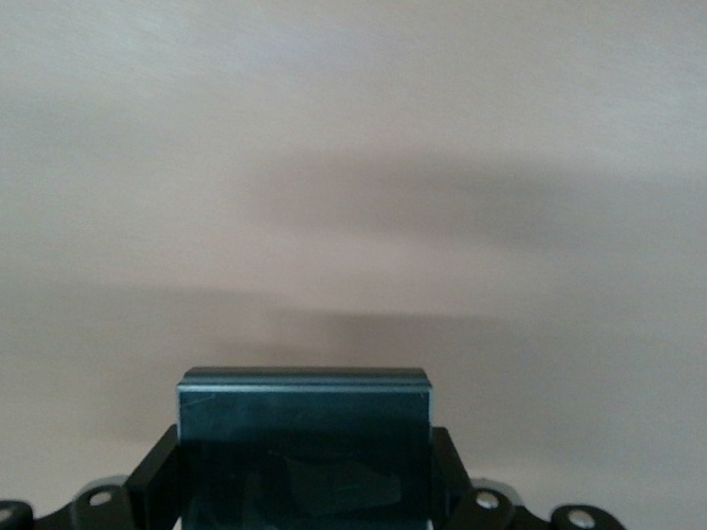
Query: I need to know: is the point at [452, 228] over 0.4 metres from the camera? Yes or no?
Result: No.
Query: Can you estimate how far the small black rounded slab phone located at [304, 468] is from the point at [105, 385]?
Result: The distance is about 0.149 metres.
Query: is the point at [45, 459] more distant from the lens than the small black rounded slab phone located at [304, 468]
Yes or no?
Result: Yes.
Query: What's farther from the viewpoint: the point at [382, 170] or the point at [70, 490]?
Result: I'd go with the point at [70, 490].
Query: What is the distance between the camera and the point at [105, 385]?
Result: Looks like 0.235 metres.
